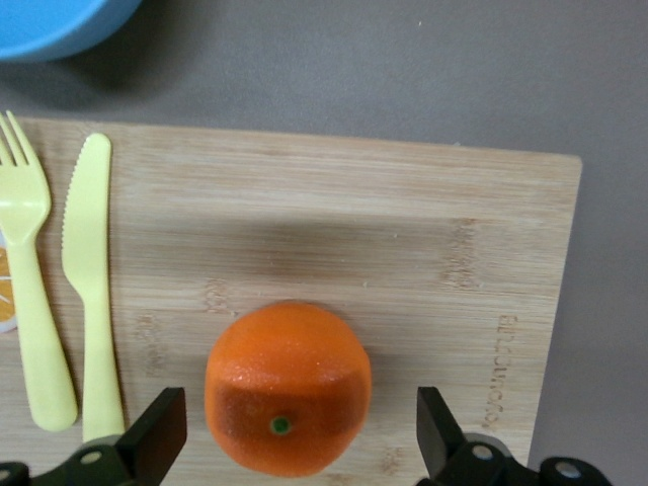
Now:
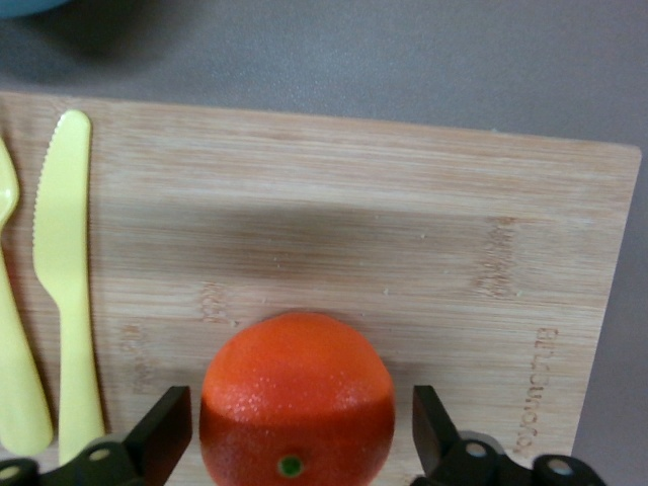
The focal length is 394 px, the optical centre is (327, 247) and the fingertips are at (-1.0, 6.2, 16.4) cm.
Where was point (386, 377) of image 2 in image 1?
[361, 353]
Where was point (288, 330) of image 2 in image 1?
[278, 315]
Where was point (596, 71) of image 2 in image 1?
[544, 92]
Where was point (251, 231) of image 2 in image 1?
[247, 233]
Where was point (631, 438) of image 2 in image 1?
[587, 413]
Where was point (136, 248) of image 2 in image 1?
[149, 249]
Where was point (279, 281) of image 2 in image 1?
[273, 277]
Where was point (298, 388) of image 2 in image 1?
[286, 361]
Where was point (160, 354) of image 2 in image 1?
[170, 342]
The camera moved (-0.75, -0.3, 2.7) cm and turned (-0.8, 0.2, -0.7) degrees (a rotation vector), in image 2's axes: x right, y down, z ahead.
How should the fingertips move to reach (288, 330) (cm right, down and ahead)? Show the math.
Match in image 1: (278, 315)
Lens distortion: small
Without the rotation = (278, 315) rotated by (0.8, -0.2, 0.7) degrees = (276, 309)
Shift in y = 309 - 330 = -21 px
Pixels from centre = 309 - 247 = 62 px
Depth = (focal length * move down - pixels from centre * move ahead) / shift = (394 * (-0.3) - 62 * 2.7) / (-21) = (-118.2 - 167.4) / (-21) = -285.6 / (-21) = 13.6 cm
Right of the camera = (x - centre x) * depth / focal length = (288 - 327) * 13.6 / 394 = -1.3 cm
Down from the camera = (y - centre y) * depth / focal length = (330 - 247) * 13.6 / 394 = 2.9 cm
Offset = (right, down, depth) - fingertips = (-1.3, 2.9, 13.6) - (-1.0, 6.2, 16.4) = (-0.3, -3.3, -2.8) cm
Between the fingers? no
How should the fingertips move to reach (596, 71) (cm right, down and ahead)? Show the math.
Match in image 1: (544, 92)
Lens distortion: small
Without the rotation = (544, 92) rotated by (0.8, -0.2, 0.7) degrees = (545, 89)
Shift in x = 545 - 596 = -51 px
Pixels from centre = 545 - 327 = 218 px
Depth = (focal length * move right - pixels from centre * move ahead) / shift = (394 * (-0.75) - 218 * 2.7) / (-51) = (-295.5 - 588.6) / (-51) = -884.1 / (-51) = 17.3 cm
Right of the camera ≈ 12.0 cm
Down from the camera ≈ -7.9 cm
Offset = (right, down, depth) - fingertips = (12.0, -7.9, 17.3) - (-1.0, 6.2, 16.4) = (13.0, -14.1, 0.9) cm
Between the fingers? no
